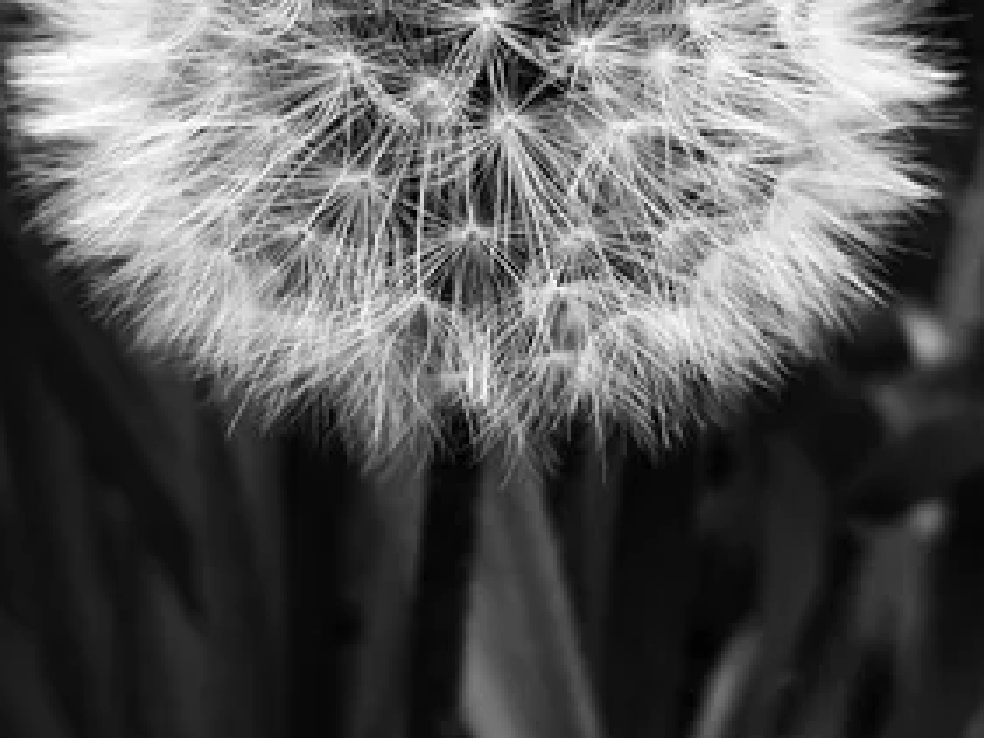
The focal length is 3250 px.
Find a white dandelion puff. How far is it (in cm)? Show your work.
Location: (477, 47)
Edge pixels: (22, 19), (940, 75)
Size in pixels = √((940 - 22)² + (75 - 19)²) = 920 px
True size ≈ 4.7 cm
Depth = focal length · true size / size in pixels = 3250 · 4.7 / 920 = 16.6 cm
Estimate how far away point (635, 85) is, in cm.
16.1
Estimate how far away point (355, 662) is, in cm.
22.9
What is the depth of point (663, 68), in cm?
16.1
